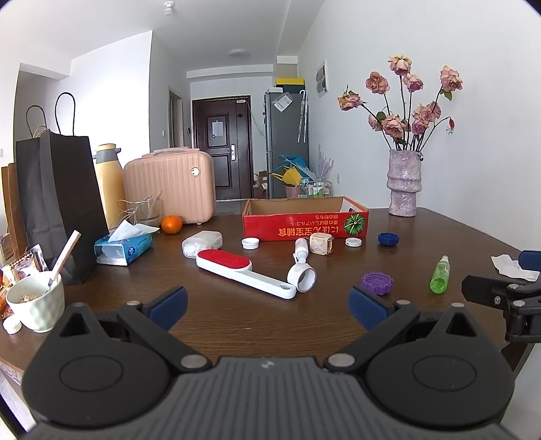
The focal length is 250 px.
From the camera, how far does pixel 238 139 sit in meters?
4.821

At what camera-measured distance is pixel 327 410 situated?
4.1 cm

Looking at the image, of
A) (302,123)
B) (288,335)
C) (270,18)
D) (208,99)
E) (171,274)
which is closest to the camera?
(288,335)

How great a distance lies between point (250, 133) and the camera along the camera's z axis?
15.762 ft

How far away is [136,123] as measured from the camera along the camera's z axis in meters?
2.554

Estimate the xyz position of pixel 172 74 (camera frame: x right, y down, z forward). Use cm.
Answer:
(-153.5, -239.3, 328.9)

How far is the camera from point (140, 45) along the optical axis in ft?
7.402

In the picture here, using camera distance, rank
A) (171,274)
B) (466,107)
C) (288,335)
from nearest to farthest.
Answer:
1. (288,335)
2. (171,274)
3. (466,107)

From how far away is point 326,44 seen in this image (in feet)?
6.479

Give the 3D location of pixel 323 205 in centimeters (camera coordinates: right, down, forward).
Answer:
(18.4, -6.7, 84.3)

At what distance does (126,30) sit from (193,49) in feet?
4.131

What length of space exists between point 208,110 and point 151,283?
4915mm

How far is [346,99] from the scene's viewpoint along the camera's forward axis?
0.648m

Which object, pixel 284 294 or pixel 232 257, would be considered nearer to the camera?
pixel 284 294

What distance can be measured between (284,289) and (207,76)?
5.003 meters

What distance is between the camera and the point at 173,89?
3.427m

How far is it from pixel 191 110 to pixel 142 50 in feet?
7.438

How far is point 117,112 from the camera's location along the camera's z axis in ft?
8.133

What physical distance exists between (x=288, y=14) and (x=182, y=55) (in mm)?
2042

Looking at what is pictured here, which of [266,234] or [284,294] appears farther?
[266,234]

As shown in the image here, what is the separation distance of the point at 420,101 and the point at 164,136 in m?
3.231

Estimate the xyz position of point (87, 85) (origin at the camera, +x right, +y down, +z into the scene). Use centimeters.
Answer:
(-240.3, -184.8, 231.2)

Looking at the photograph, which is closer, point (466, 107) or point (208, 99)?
point (466, 107)
